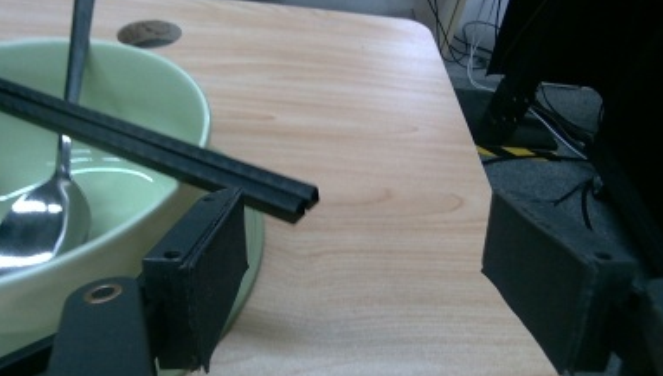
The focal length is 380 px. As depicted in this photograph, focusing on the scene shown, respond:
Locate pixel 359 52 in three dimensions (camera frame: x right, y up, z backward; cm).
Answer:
(2.4, 11.5, -32.0)

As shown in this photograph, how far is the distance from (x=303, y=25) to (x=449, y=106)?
6.22 inches

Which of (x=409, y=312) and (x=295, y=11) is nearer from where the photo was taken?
(x=409, y=312)

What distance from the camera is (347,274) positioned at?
6.97 inches

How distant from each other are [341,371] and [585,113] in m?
1.589

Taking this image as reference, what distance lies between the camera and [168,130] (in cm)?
16.9

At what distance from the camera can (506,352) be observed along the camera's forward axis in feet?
0.523

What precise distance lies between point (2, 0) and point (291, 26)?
0.800ft

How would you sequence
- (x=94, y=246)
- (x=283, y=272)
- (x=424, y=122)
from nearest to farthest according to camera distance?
1. (x=94, y=246)
2. (x=283, y=272)
3. (x=424, y=122)

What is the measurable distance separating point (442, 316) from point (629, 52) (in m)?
1.294

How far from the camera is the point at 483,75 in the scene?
1492mm

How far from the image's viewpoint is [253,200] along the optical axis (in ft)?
0.307

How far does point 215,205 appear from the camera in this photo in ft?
0.276

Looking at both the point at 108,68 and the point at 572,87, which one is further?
the point at 572,87

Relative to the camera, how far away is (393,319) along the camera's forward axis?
16.4 cm

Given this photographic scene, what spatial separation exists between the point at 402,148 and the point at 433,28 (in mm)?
1425

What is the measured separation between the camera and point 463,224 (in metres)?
0.205

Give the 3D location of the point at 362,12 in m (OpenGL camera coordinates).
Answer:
(0.145, 0.811, -1.733)

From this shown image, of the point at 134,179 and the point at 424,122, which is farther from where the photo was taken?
the point at 424,122

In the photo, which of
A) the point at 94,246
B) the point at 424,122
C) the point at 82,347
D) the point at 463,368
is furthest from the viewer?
the point at 424,122

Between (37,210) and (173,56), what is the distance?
184 millimetres

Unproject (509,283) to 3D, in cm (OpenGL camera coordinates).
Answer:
(4.1, -2.2, -8.6)

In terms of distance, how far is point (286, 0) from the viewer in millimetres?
1729
